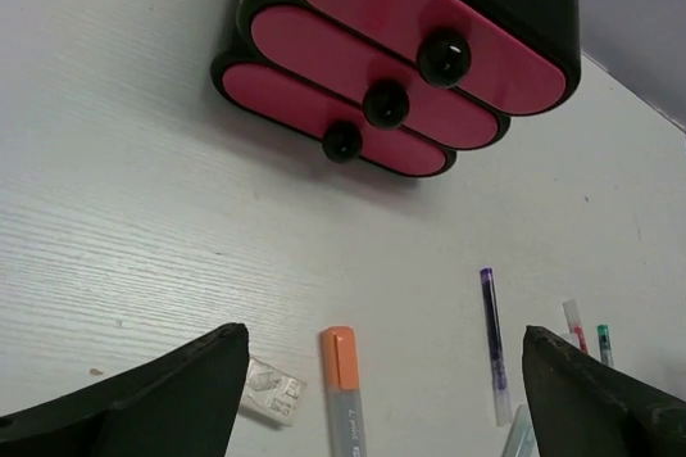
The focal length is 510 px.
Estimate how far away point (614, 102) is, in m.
0.698
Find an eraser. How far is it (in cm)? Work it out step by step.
Location: (272, 392)
Edges: (261, 414), (278, 370)
Size in pixels = √((278 - 261)² + (414 - 370)²) = 47 px
True size ≈ 2.9 cm
Distance = focal length × true size / size in pixels = 510 × 2.9 / 47 = 31.5 cm
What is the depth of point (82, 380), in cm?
27.8
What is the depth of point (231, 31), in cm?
31.7
